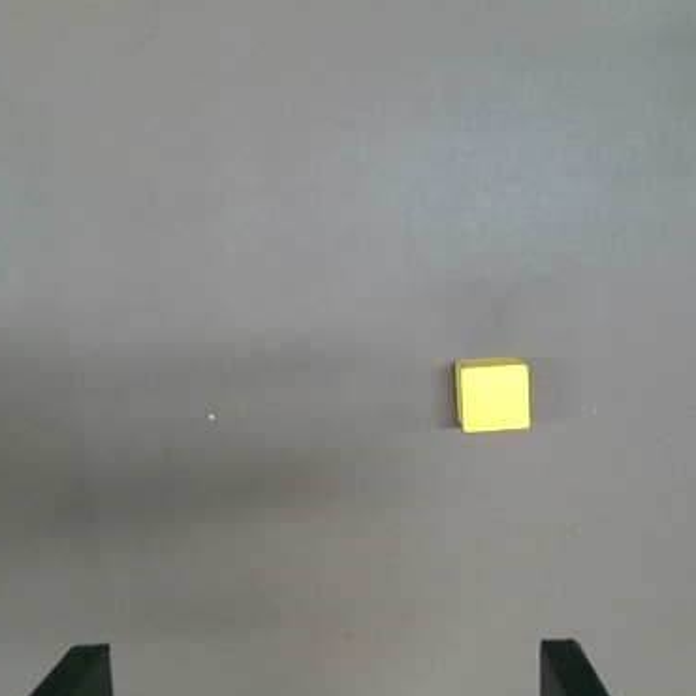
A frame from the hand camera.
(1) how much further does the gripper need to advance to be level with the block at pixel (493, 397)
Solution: 38.3 cm
